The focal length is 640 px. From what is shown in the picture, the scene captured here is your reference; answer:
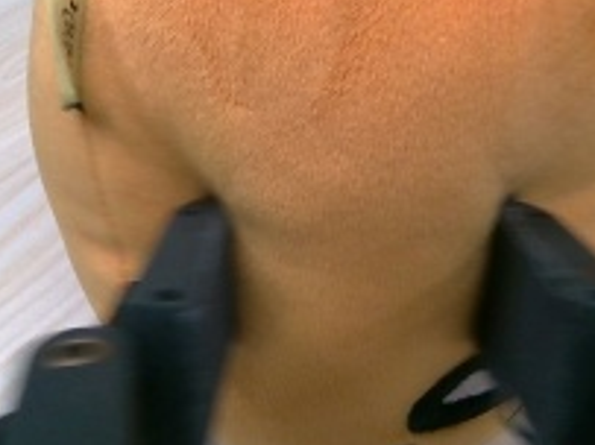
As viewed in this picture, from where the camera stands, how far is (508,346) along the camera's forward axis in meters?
0.09

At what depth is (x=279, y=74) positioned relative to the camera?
0.311 ft

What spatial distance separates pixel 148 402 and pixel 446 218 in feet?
0.15

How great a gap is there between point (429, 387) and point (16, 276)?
0.14m

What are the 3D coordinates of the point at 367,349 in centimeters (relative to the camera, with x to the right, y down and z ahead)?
(1.0, 1.9, 9.3)

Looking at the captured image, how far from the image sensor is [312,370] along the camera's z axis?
0.10m

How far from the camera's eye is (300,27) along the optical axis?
0.09 meters

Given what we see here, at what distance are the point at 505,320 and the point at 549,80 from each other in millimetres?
38

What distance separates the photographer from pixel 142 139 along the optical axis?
0.296 ft

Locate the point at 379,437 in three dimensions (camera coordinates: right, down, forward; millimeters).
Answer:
(15, 39, 114)

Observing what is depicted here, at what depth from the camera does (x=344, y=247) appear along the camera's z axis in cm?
8.6

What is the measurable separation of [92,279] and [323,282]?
0.05 m

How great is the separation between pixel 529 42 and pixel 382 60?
0.074 ft

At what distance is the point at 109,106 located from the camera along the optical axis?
0.293 feet

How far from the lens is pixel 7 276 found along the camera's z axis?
0.19 metres

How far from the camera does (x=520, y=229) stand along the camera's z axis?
0.09 metres

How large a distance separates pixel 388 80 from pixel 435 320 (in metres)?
0.04

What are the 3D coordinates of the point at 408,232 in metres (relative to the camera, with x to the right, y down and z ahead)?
(0.015, 0.001, 0.085)
